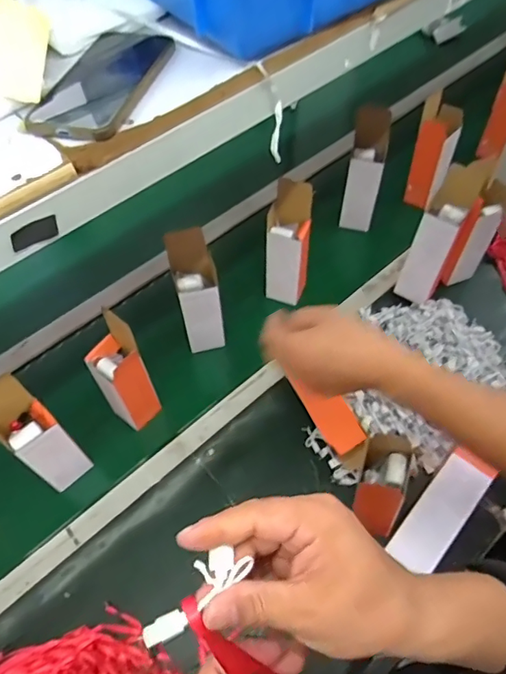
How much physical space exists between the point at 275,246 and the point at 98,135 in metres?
0.515

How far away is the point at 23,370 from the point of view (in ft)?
2.979

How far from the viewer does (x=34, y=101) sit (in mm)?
414

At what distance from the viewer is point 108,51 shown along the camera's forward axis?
49.0cm

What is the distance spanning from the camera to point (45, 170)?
381mm

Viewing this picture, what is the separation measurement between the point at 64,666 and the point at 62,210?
58.3cm

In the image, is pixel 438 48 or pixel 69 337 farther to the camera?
pixel 438 48

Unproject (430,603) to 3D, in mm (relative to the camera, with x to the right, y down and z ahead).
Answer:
(104, 156, 295)

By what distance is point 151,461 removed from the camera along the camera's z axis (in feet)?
2.687

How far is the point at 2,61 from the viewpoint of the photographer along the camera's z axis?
419 millimetres

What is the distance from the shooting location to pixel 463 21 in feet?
4.835

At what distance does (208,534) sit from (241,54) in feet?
1.301

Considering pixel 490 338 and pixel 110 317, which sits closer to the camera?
pixel 110 317

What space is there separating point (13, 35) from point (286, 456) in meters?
0.648

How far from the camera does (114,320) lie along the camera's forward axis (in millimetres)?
711

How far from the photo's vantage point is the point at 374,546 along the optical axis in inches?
11.45

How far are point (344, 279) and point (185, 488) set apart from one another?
0.604 meters

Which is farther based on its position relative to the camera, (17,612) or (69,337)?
(69,337)

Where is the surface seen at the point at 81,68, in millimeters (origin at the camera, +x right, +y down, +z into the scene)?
(-161, -253, 473)

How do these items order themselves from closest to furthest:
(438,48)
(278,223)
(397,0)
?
1. (397,0)
2. (278,223)
3. (438,48)

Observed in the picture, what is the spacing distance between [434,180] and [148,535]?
2.958ft

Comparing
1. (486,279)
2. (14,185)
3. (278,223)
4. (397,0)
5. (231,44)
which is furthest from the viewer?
(486,279)

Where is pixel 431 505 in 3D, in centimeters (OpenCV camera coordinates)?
(24.6, 23.2, 69.2)
